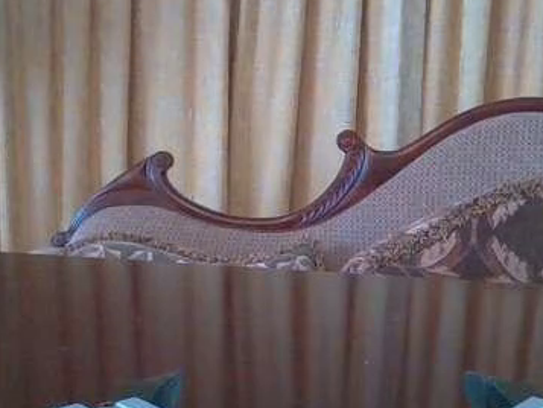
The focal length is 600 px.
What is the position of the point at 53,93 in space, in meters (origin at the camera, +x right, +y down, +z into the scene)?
(-0.852, -0.430, 2.402)

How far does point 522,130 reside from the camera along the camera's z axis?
1599 millimetres

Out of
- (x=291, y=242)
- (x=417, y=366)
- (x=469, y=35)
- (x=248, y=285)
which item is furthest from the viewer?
(x=469, y=35)

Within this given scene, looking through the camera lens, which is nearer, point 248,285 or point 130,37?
point 248,285

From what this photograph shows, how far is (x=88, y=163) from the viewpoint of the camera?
241.4cm

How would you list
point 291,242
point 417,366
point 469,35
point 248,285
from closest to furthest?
point 417,366
point 248,285
point 291,242
point 469,35

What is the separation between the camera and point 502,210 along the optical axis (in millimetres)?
1395

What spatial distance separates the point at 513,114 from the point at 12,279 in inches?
57.34

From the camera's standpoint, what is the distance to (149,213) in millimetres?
1777

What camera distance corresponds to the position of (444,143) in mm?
1663

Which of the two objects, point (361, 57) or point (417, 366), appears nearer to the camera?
point (417, 366)

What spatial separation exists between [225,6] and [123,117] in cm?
57.5

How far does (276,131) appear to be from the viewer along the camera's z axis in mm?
2273

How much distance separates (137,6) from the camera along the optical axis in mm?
2326

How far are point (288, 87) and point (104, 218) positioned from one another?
86.5cm

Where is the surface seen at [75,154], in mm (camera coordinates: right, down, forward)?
(-779, -194, 2417)

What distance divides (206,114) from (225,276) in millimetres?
1845

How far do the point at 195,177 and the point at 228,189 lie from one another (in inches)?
5.49

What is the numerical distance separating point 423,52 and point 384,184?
0.722 m

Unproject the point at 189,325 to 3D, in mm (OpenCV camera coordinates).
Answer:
(-53, 79, 384)

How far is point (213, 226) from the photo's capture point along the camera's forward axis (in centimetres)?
176.4

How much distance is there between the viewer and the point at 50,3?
7.772ft
